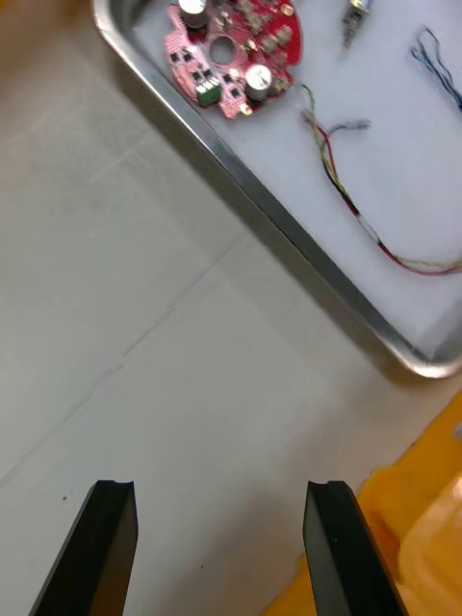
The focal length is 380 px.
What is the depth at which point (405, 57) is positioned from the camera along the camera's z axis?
28.4 cm

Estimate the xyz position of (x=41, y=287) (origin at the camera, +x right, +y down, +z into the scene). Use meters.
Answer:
(-0.118, -0.013, 0.246)

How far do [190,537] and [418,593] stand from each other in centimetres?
14.0

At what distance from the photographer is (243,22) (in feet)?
0.85

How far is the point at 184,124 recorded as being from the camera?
0.833ft

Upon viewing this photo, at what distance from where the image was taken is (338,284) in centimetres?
25.8

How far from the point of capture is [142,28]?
25.7 centimetres

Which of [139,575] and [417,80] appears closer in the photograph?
[139,575]

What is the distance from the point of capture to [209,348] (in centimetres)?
26.0

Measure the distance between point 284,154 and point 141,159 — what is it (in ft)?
0.33

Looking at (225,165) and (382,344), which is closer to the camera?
(225,165)

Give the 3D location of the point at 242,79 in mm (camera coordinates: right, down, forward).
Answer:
(13, -158, 261)

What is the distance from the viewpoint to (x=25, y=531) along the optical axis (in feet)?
0.80

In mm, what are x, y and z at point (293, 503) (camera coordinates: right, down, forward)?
(49, 136, 263)

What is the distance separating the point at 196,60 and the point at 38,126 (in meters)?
0.12

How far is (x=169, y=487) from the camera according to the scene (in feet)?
0.84

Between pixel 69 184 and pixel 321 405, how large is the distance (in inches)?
8.98

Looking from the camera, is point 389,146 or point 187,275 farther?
point 389,146

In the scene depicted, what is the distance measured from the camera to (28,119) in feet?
0.80

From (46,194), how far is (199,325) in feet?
0.43

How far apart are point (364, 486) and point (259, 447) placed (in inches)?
3.42
